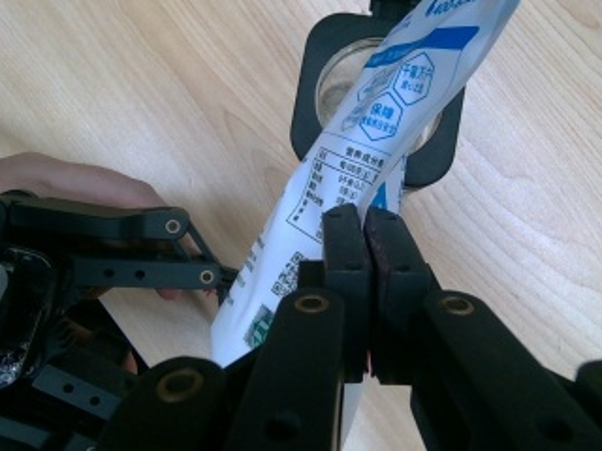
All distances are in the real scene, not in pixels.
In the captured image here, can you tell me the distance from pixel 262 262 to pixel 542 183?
20.4cm

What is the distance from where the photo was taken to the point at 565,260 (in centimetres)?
24.7

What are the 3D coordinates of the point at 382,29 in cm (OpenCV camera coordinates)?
(3.6, -8.7, 17.8)

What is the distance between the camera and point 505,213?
25.1 centimetres

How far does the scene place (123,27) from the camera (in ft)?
0.907

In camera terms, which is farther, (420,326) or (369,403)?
(369,403)

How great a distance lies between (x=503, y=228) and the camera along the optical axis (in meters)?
0.251

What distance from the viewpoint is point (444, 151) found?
0.575ft

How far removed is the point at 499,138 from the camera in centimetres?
25.3

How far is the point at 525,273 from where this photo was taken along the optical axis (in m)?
0.249

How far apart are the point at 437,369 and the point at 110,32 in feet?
0.983

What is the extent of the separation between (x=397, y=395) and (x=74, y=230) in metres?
0.206

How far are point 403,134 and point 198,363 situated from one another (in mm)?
79

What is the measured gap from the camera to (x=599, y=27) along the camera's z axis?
0.817 ft

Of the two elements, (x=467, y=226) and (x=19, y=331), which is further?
(x=467, y=226)

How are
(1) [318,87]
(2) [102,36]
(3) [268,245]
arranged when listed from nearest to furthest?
(3) [268,245]
(1) [318,87]
(2) [102,36]

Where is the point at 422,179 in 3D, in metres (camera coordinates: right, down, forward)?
(0.053, -0.020, 0.176)
